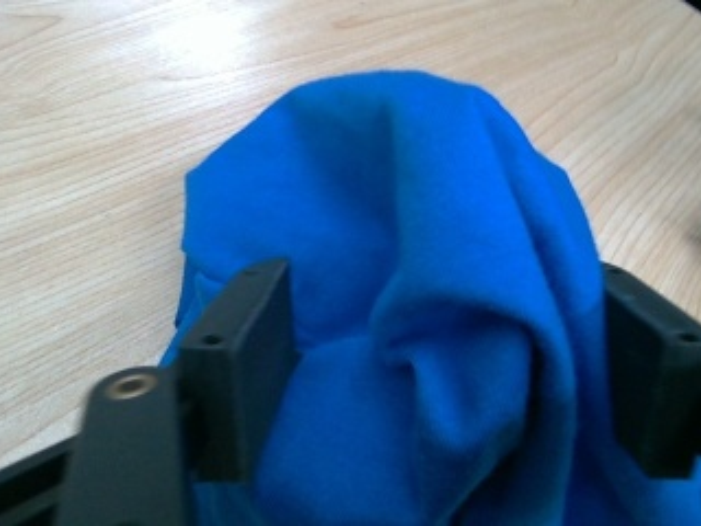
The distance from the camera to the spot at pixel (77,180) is 16.3 cm.
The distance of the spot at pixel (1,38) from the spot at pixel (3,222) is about 8.8 cm.
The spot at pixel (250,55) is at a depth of 21.2 cm.
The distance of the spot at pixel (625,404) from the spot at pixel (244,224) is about 8.0 cm.
